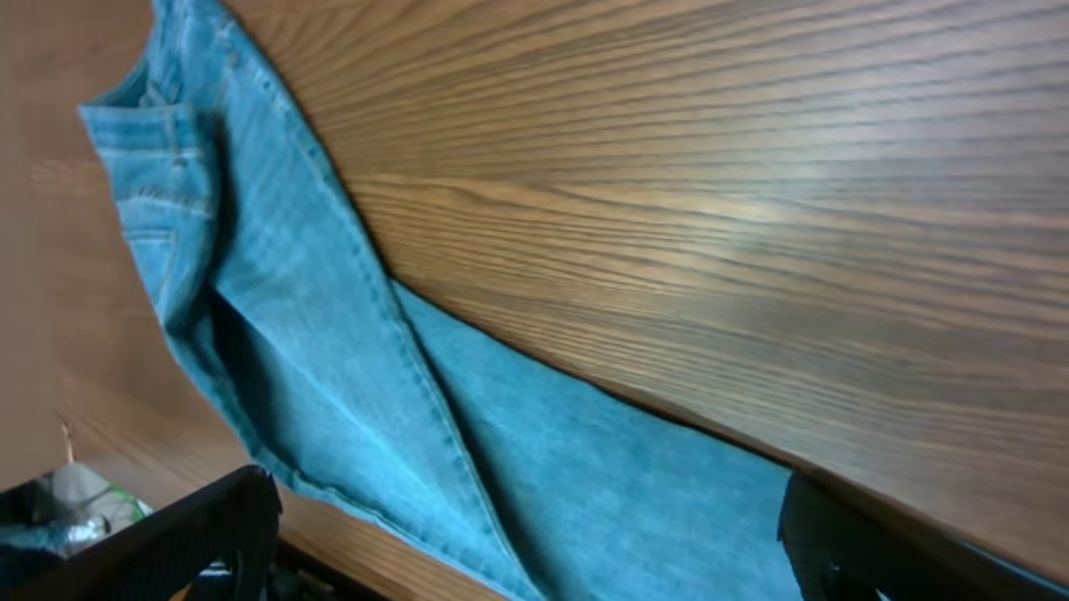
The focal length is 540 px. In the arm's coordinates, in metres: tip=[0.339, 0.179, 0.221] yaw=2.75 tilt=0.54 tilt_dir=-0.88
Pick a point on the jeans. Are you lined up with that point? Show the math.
Jeans: pixel (580, 501)
Where the gripper would land: (730, 294)
Error right in the picture ≈ -0.085 m
Error up in the picture ≈ -0.146 m
Picture right, in the arm's axes = (cos(yaw), sin(yaw)) = (cos(2.75), sin(2.75)) = (-0.924, 0.382)
Picture up, in the arm's axes = (-sin(yaw), cos(yaw)) = (-0.382, -0.924)
Move = error right × picture right + error up × picture up = -0.085 × (-0.924, 0.382) + (-0.146) × (-0.382, -0.924) = (0.134, 0.102) m
New position = tip + move = (0.339, 0.179) + (0.134, 0.102) = (0.473, 0.281) m
Length of the move = √(0.134² + 0.102²) = 0.168 m
Lined up (within 0.02 m)? 0.168 ≥ 0.02, so no
